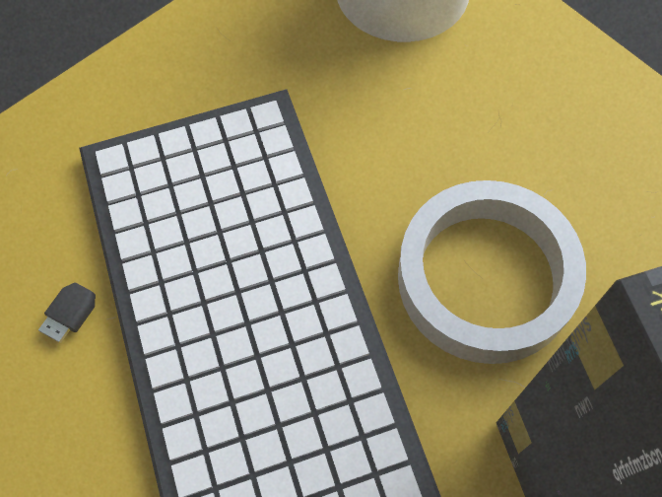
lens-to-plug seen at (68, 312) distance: 41.8 cm.
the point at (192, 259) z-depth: 42.5 cm.
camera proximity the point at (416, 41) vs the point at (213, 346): The point at (213, 346).
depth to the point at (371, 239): 44.4 cm.
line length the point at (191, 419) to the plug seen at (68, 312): 9.5 cm.
